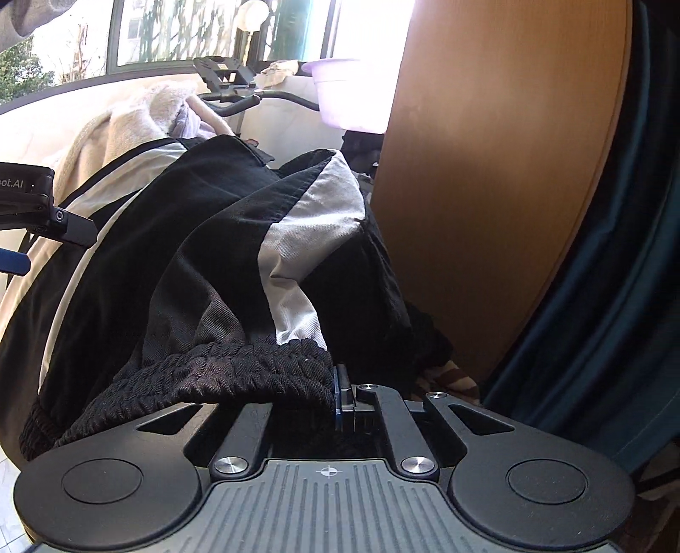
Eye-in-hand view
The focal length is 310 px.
Euclidean distance the spot at pixel x=191, y=154 to the wooden panel near x=489, y=179 = 31.8 cm
Euclidean distance the spot at pixel x=404, y=279 to the spot at pixel x=288, y=205 = 32.9 cm
Euclidean distance the spot at pixel x=222, y=363 to the spot at pixel x=431, y=92 = 38.4 cm
Euclidean distance the spot at pixel x=446, y=132 to the spot at pixel x=542, y=85 = 14.1 cm
the wooden panel near x=489, y=179 depth estimate = 32.0 cm
more distant of the spot at pixel x=446, y=132 / the spot at pixel x=222, y=363 = The spot at pixel x=446, y=132
camera-to-spot at pixel x=431, y=92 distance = 31.6 cm
measured depth of the spot at pixel x=191, y=154 = 22.4 cm
